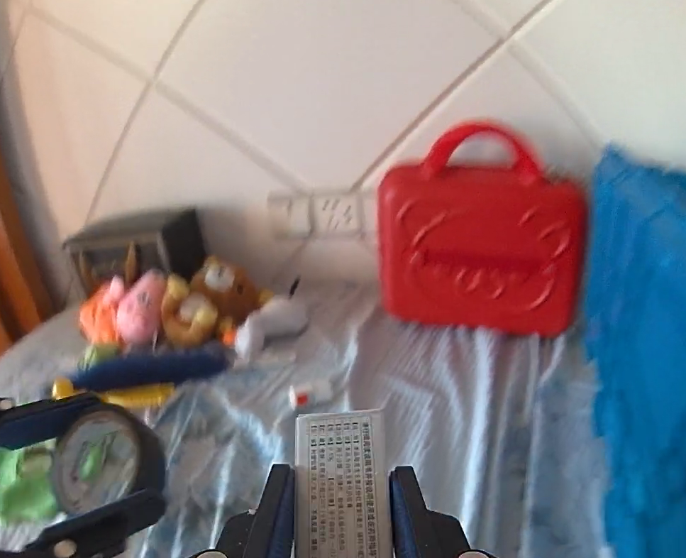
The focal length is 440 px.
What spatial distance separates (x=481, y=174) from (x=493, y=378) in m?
0.266

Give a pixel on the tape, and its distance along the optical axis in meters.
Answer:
[107,466], 0.159 meters

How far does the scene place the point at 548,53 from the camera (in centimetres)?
56.3

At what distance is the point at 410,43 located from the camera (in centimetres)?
60.5

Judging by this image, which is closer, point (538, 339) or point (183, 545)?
point (183, 545)

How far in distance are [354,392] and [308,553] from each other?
1.477ft

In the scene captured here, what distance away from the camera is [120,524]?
0.414ft

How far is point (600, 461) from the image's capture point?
1.270 ft

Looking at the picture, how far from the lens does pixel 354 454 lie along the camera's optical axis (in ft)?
0.365

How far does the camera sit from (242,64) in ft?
2.167

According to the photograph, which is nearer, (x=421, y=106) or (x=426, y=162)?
(x=426, y=162)

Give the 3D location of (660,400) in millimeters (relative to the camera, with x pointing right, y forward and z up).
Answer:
(188, 201, -61)

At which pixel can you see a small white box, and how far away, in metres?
[345,537], 0.094 metres

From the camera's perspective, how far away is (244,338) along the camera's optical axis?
0.614 meters

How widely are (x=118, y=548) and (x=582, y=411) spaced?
507 mm

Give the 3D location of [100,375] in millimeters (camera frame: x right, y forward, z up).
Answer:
(-364, 573, -129)

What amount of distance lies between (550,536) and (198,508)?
35.5cm

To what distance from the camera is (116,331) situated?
65.5 centimetres
